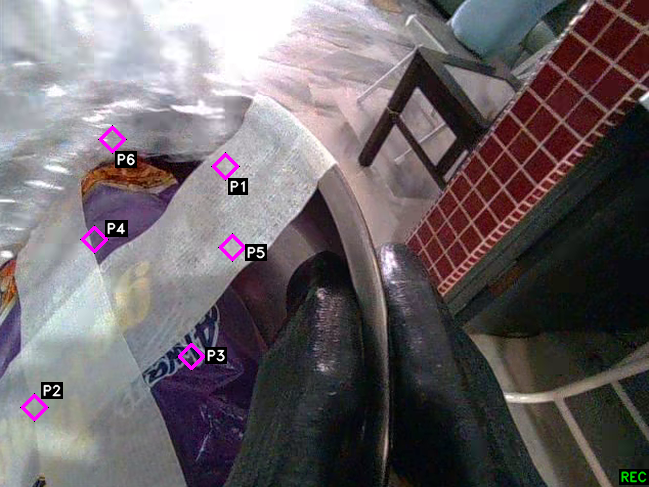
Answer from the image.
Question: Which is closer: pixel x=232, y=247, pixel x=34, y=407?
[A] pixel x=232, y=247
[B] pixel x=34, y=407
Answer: [A] pixel x=232, y=247

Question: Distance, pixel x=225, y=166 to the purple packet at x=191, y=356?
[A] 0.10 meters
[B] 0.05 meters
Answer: [B] 0.05 meters

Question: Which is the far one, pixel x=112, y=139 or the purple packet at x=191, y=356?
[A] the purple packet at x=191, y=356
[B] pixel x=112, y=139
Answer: [B] pixel x=112, y=139

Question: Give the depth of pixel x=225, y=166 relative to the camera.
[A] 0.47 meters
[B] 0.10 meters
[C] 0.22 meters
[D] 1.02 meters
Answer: [B] 0.10 meters

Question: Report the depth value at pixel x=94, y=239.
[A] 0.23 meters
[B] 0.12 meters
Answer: [B] 0.12 meters

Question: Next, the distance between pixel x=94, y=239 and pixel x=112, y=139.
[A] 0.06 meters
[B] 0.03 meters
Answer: [B] 0.03 meters

